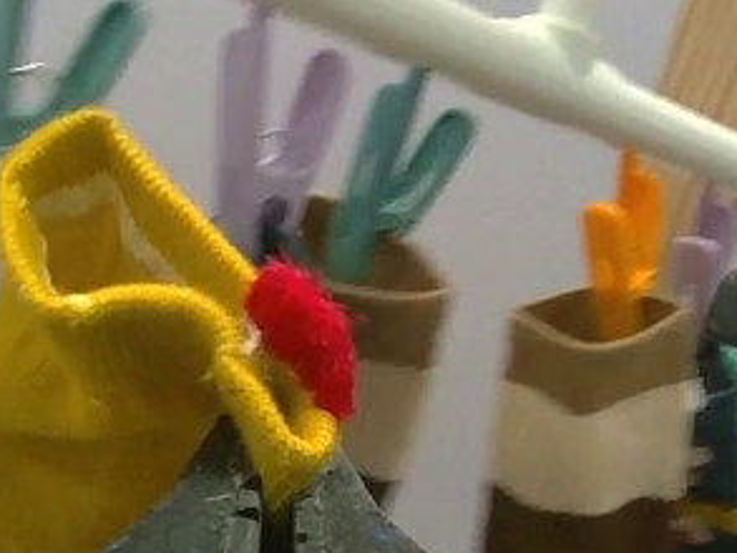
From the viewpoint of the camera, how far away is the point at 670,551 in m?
0.403

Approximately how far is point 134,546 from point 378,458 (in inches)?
8.73

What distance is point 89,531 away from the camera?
0.464ft

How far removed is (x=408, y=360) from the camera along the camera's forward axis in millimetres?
297

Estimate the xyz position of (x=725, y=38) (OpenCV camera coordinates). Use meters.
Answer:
(0.133, -0.089, 0.419)

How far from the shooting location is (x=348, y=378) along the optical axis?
12.2cm

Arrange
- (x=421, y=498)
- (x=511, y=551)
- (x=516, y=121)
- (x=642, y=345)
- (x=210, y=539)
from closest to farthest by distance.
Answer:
(x=210, y=539) < (x=642, y=345) < (x=511, y=551) < (x=516, y=121) < (x=421, y=498)

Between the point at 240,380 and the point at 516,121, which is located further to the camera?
the point at 516,121

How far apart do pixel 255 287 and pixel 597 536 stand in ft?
0.984

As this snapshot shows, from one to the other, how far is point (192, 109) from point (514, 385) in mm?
294

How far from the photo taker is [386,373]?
29.6 centimetres

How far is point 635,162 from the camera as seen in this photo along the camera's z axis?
35.7 centimetres

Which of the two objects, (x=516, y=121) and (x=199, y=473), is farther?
(x=516, y=121)

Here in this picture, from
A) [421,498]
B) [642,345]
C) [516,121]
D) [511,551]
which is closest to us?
[642,345]

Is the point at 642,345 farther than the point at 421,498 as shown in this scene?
No

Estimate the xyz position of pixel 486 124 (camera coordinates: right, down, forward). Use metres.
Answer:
(0.073, -0.095, 0.694)

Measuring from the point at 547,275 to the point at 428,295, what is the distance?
48.2cm

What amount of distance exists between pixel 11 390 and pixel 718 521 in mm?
321

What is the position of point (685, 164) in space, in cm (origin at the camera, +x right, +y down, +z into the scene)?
(10.3, -3.6, 36.3)

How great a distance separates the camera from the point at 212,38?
588 mm

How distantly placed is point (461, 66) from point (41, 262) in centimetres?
18.3

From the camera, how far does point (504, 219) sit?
0.727 metres

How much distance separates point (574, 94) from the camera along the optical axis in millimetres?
316
